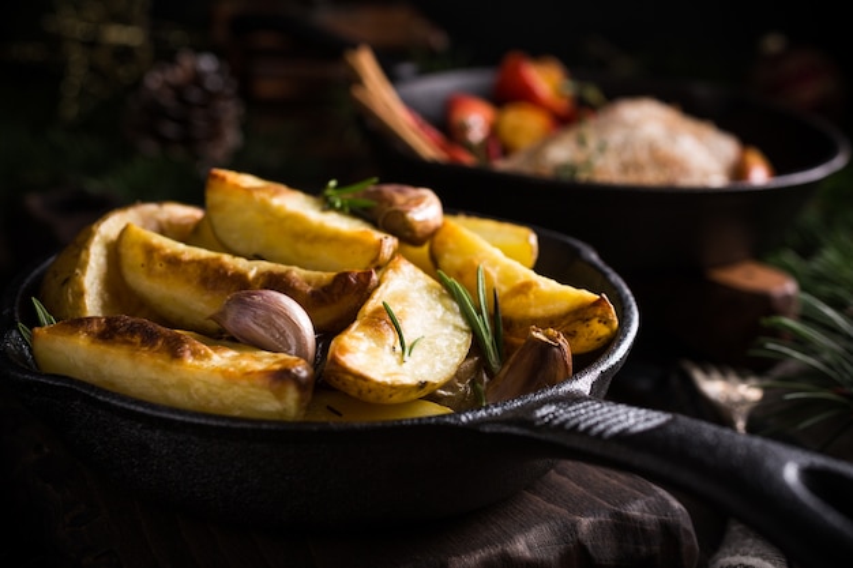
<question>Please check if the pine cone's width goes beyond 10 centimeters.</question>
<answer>nope</answer>
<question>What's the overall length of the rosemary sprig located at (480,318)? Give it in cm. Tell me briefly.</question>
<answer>Around 3.2 centimeters, longest side.</answer>
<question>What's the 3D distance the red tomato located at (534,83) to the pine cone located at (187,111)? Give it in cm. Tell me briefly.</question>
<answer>About 19.7 centimeters.</answer>
